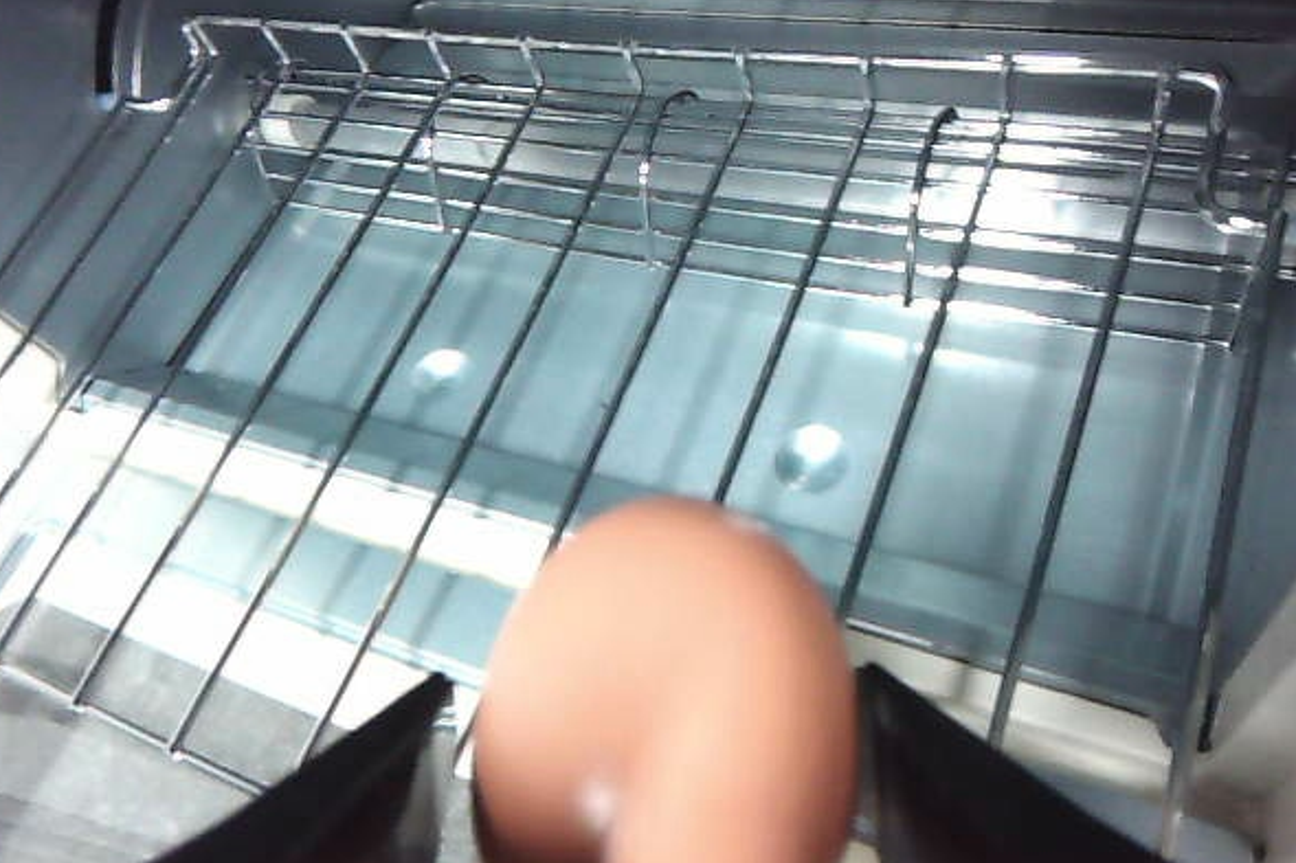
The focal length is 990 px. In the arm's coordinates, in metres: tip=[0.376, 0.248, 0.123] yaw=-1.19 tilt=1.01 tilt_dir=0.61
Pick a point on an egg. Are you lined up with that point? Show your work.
Egg: pixel (666, 723)
Spot straight below the gripper: (660, 700)
Error right in the picture ≈ 0.008 m
Error up in the picture ≈ -0.011 m
Picture right, in the arm's axes = (cos(yaw), sin(yaw)) = (cos(-1.19), sin(-1.19)) = (0.372, -0.928)
Picture up, in the arm's axes = (-sin(yaw), cos(yaw)) = (0.928, 0.372)
Move = error right · picture right + error up · picture up = 0.008 · (0.372, -0.928) + (-0.011) · (0.928, 0.372) = (-0.007, -0.012) m
New position = tip + move = (0.376, 0.248) + (-0.007, -0.012) = (0.369, 0.236) m
Distance to move = √((-0.007)² + (-0.012)²) = 0.014 m
Lined up (within 0.02 m)? 0.014 < 0.02, so yes
